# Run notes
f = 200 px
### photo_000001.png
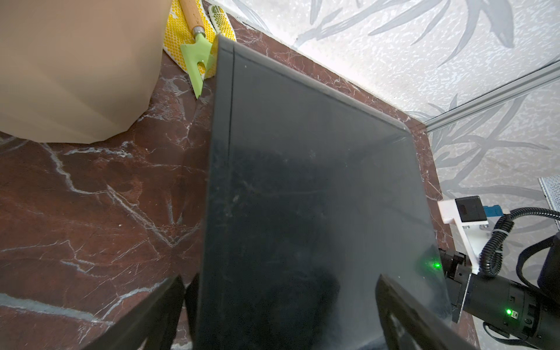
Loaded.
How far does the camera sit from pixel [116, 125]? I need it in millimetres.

199 millimetres

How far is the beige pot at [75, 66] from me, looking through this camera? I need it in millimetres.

110 millimetres

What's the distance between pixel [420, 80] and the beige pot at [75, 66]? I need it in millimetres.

720 millimetres

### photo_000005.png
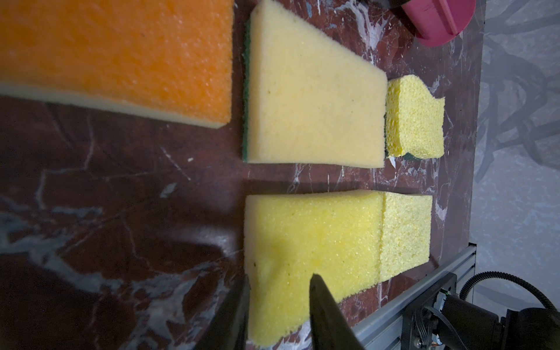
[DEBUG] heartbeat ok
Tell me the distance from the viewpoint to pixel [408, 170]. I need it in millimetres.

239 millimetres

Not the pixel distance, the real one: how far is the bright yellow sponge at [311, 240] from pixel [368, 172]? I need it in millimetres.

103 millimetres

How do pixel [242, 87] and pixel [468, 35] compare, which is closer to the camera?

pixel [242, 87]

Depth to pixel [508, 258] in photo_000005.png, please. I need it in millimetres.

449 millimetres

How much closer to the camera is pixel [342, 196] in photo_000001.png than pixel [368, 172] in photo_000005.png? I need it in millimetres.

51 millimetres

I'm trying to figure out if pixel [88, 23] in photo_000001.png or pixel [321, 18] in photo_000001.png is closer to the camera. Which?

pixel [88, 23] in photo_000001.png

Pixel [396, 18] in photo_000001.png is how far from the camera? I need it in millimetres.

413 millimetres

